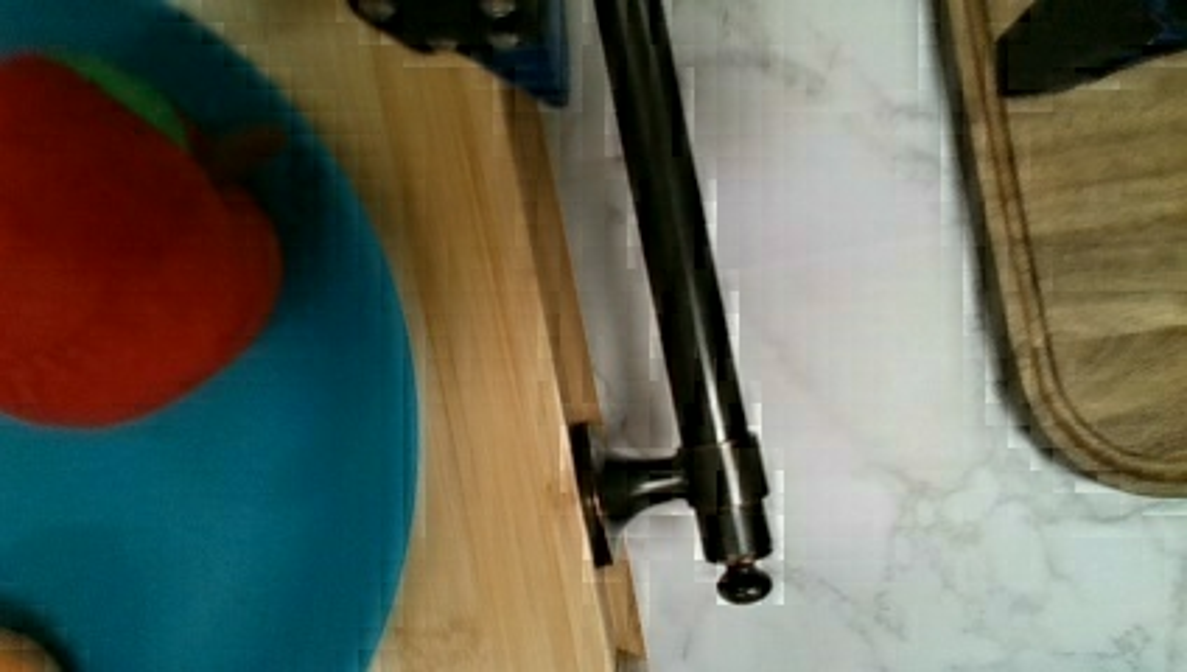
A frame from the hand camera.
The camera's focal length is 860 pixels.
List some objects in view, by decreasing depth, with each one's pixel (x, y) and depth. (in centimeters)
- wooden cutting board: [1082, 194], 32.6 cm
- wooden cutting board: [449, 163], 22.0 cm
- blue plate: [261, 519], 21.7 cm
- red plush apple: [135, 267], 16.1 cm

